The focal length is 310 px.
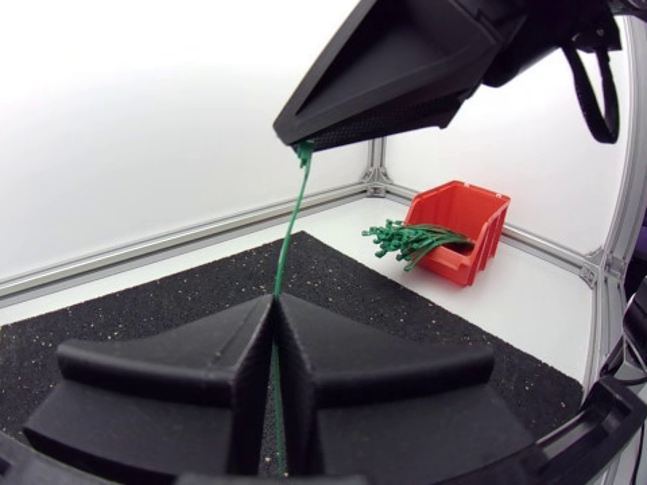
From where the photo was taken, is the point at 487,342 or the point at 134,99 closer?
the point at 487,342

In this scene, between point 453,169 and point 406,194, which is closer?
point 453,169

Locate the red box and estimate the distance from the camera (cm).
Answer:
(445, 262), 46.2 cm

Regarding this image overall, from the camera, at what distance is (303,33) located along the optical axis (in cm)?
59.5

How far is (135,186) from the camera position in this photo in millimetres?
478

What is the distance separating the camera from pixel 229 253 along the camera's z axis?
1.835 feet

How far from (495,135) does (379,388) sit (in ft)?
2.486

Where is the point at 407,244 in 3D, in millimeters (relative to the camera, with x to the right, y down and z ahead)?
(124, 4, 439)

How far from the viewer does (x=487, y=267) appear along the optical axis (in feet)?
1.807

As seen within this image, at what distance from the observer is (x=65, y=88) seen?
0.316m

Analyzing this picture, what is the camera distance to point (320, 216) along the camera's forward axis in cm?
74.0

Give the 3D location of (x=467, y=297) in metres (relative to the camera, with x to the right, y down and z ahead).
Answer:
(0.242, 0.093, 0.468)

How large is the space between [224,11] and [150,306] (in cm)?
56.1

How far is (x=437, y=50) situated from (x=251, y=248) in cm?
50.6

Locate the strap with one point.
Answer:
(294, 214)

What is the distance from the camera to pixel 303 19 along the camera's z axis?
1.897 ft

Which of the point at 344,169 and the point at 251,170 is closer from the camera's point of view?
the point at 251,170

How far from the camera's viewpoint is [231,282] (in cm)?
45.8
